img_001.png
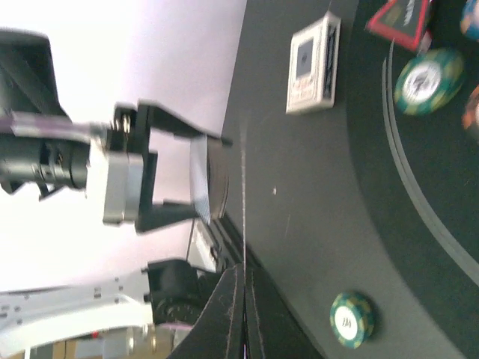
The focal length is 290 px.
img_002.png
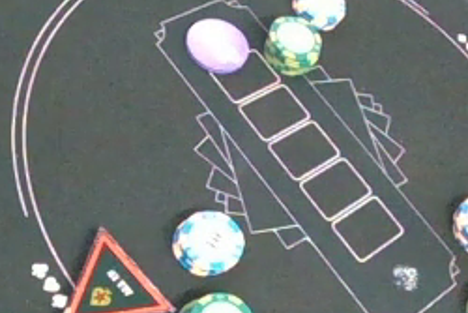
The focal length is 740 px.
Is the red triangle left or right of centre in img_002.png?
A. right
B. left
B

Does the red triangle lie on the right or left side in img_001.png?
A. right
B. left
A

